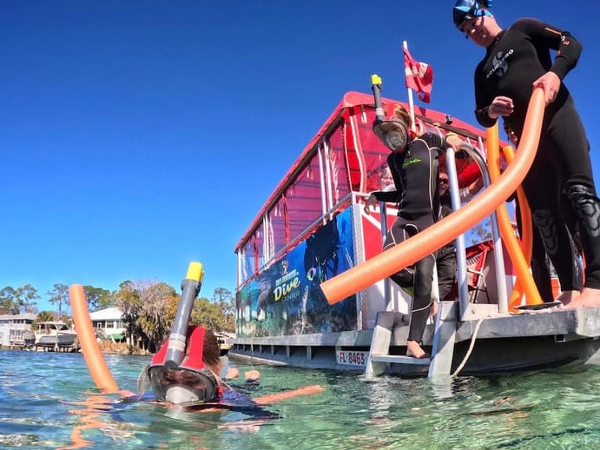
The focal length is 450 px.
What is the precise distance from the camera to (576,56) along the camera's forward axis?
9.13ft

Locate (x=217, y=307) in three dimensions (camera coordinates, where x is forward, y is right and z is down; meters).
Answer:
(61.54, -11.33, 11.39)

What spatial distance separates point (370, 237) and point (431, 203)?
170 cm

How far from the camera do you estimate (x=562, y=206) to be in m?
2.85

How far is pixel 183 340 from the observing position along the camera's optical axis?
223 centimetres

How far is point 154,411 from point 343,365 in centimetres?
323

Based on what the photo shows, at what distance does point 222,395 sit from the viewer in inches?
106

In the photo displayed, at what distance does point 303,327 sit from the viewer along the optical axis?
699cm

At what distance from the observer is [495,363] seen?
3316 mm

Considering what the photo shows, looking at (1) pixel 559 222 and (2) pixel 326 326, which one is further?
(2) pixel 326 326

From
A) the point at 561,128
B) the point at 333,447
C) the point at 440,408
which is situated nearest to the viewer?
the point at 333,447

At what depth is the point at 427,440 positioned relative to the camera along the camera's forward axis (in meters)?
1.61

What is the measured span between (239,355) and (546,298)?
403 inches

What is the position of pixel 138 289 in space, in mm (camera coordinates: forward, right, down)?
(41426, -15003, 6013)

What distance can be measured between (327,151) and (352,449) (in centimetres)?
566

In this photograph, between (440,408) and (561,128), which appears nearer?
(440,408)

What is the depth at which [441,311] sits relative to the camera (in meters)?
3.40

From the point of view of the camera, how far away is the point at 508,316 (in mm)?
2862

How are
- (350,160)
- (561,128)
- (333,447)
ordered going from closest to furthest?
(333,447), (561,128), (350,160)

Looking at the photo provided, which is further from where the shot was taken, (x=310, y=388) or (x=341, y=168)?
(x=341, y=168)

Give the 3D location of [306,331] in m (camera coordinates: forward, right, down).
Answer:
(6.83, 0.10, 1.61)

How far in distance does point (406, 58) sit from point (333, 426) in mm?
5678

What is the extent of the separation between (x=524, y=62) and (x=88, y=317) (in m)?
3.43
